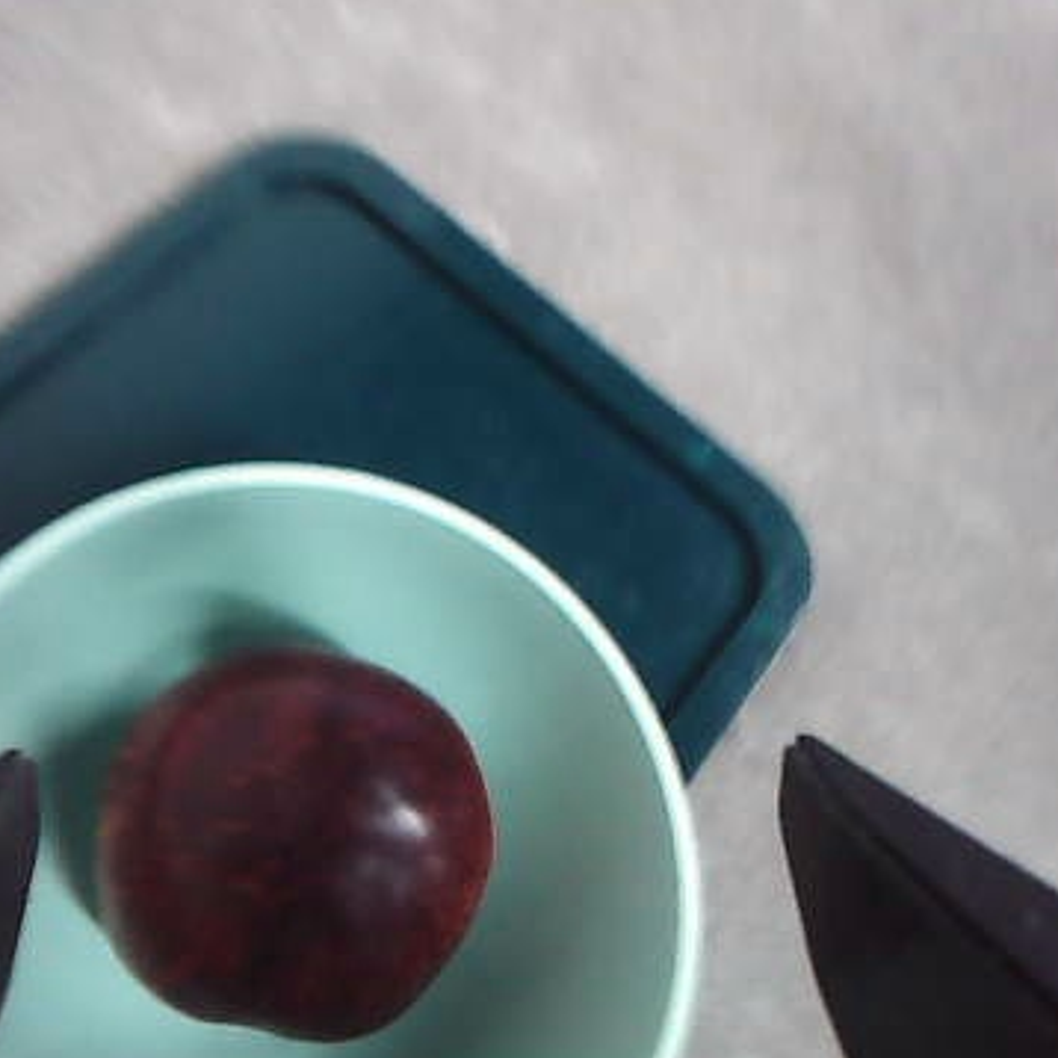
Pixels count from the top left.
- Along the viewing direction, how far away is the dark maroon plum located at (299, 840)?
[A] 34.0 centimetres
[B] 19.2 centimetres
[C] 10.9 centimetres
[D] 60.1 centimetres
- B
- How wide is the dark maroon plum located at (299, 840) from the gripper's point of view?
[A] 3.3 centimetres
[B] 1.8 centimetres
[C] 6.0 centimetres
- C
